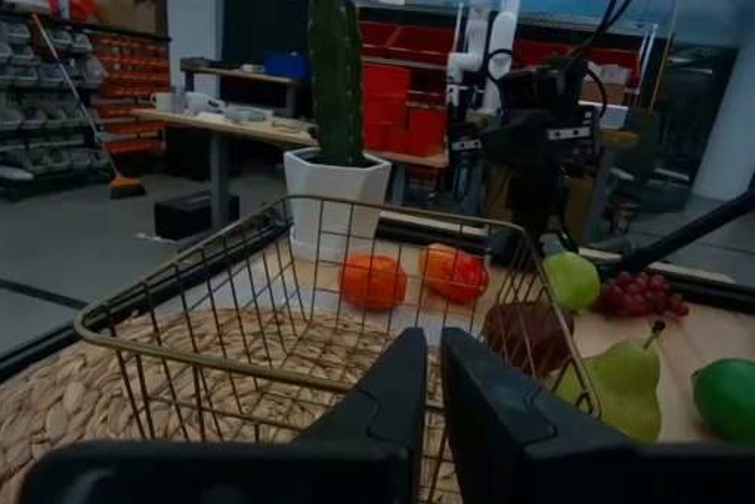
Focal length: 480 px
three-part end effector move to the green pear at (624, 367) - Right 15.2 cm, down 12.6 cm, forward 20.1 cm.
Euclidean distance to the basket at (256, 348) from fingertips - 34.5 cm.
